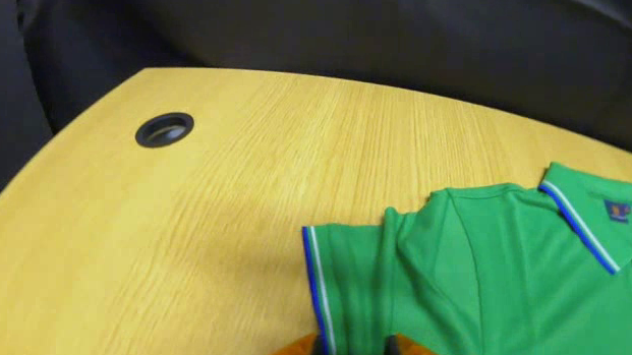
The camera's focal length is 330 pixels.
Distance of point (314, 175) from the lens?
21.9 centimetres
Distance of point (204, 125) from the lens?
26.4 centimetres
Distance of point (503, 308) from the lens?
13.6 centimetres
